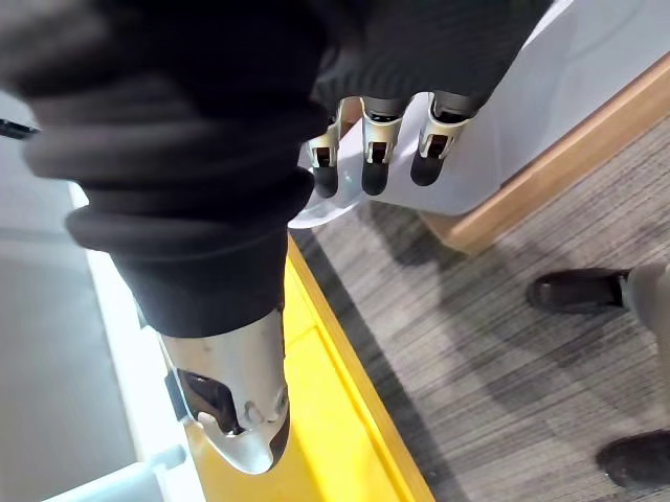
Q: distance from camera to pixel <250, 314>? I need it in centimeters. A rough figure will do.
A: Around 6 centimeters.
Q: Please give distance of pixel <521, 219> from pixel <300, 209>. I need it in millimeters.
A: I'd say 590 millimeters.
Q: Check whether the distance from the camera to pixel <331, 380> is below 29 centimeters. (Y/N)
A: N.
